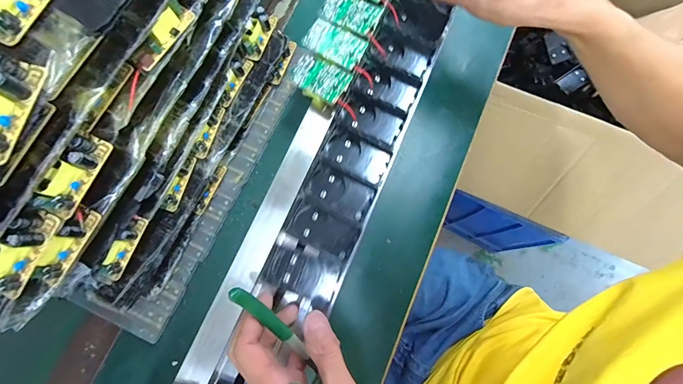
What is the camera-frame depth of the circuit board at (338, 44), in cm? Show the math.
Opposite edges: (308, 30), (362, 58)
Physical size parallel to the image plane ≈ 6.4 cm
Size in pixels = √((362 - 308)² + (58 - 30)²) = 61 px
Focal length ≈ 330 px
Distance from the camera = focal length · physical size / size in pixels = 330 · 6.4 / 61 = 34.6 cm
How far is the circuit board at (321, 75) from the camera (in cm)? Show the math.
Opposite edges: (294, 65), (345, 91)
Physical size parallel to the image plane ≈ 5.9 cm
Size in pixels = √((345 - 294)² + (91 - 65)²) = 57 px
Distance from the camera = focal length · physical size / size in pixels = 330 · 5.9 / 57 = 34.2 cm
